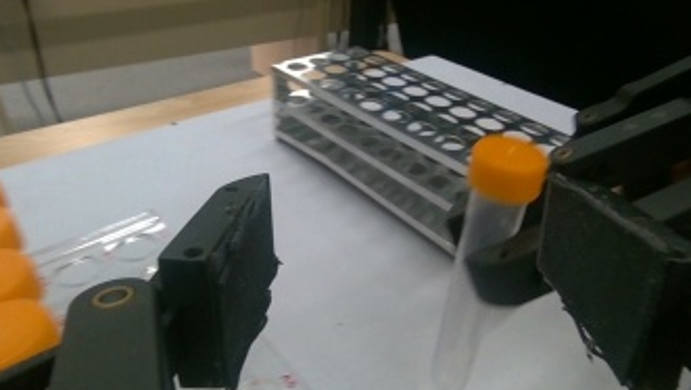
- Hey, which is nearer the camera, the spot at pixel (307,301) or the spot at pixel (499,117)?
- the spot at pixel (307,301)
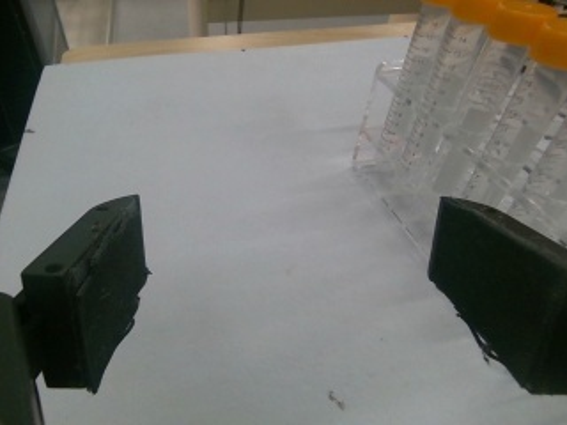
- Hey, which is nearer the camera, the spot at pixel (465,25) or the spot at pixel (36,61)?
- the spot at pixel (465,25)
